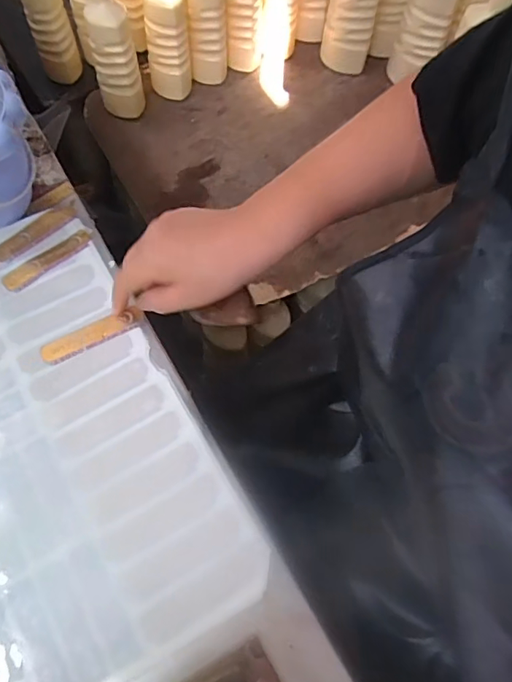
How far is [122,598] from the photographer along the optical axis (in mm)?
347

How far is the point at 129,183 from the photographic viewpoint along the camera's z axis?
85.1 centimetres

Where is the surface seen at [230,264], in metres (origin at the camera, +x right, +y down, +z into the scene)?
(-0.023, -0.059, 0.386)

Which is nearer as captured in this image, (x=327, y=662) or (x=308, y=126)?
(x=327, y=662)

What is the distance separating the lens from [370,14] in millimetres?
920

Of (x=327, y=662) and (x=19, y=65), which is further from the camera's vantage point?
(x=19, y=65)

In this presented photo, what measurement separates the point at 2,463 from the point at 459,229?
1.179 ft

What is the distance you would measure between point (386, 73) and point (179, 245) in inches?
33.94

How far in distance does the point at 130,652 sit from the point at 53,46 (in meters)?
1.015

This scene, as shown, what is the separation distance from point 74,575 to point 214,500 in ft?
0.373

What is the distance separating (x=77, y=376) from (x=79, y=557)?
0.145 m

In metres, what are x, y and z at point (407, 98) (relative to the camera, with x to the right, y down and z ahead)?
(0.106, -0.177, 0.385)

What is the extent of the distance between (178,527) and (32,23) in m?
0.946

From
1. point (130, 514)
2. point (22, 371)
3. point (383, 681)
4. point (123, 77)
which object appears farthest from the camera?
point (123, 77)

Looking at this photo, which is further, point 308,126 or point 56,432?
point 308,126

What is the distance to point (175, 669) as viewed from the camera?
329mm

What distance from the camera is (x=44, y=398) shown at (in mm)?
411

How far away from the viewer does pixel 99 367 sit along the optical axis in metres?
0.426

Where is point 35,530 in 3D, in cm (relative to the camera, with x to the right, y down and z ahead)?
(-16.9, 14.3, 36.5)

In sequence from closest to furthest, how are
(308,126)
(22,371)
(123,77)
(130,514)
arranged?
(130,514)
(22,371)
(123,77)
(308,126)

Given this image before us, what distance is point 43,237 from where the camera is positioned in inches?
18.82

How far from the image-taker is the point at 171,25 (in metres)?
0.851

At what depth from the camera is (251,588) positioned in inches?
14.02
